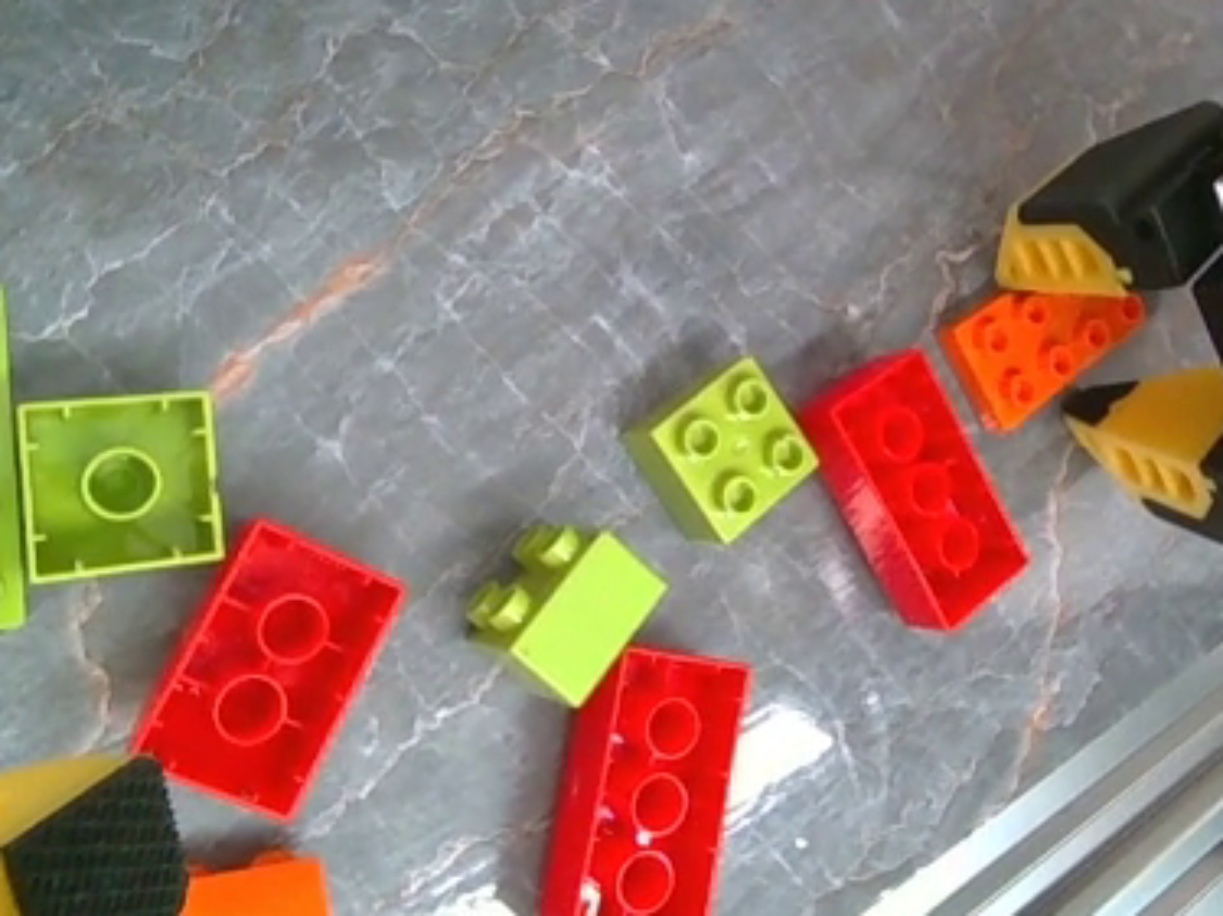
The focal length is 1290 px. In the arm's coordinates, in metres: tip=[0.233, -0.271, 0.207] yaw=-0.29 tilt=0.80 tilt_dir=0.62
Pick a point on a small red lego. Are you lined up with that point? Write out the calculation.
Small red lego: pixel (262, 676)
Going straight down, the gripper lands at: (308, 653)
Gap right in the image ≈ -0.008 m
Gap up in the image ≈ -0.004 m
Image right, in the arm's axes = (cos(yaw), sin(yaw)) = (cos(-0.29), sin(-0.29)) = (0.958, -0.286)
Image up, in the arm's axes = (-sin(yaw), cos(yaw)) = (0.286, 0.958)
Move = gap right * image right + gap up * image up = -0.008 * (0.958, -0.286) + (-0.004) * (0.286, 0.958) = (-0.009, -0.002) m
New position = tip + move = (0.233, -0.271) + (-0.009, -0.002) = (0.224, -0.273) m
Distance to move = sqrt((-0.009)^2 + (-0.002)^2) = 0.009 m
Lined up (within 0.02 m)? 0.009 < 0.02, so yes
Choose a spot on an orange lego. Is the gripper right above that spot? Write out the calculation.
Orange lego: pixel (1019, 350)
Going straight down, the gripper lands at: (308, 653)
Gap right in the image ≈ 0.186 m
Gap up in the image ≈ 0.070 m
Image right, in the arm's axes = (cos(yaw), sin(yaw)) = (cos(-0.29), sin(-0.29)) = (0.958, -0.286)
Image up, in the arm's axes = (-sin(yaw), cos(yaw)) = (0.286, 0.958)
Move = gap right * image right + gap up * image up = 0.186 * (0.958, -0.286) + 0.070 * (0.286, 0.958) = (0.198, 0.014) m
New position = tip + move = (0.233, -0.271) + (0.198, 0.014) = (0.431, -0.257) m
Distance to move = sqrt(0.198^2 + 0.014^2) = 0.198 m
Lined up (within 0.02 m)? 0.198 >= 0.02, so no
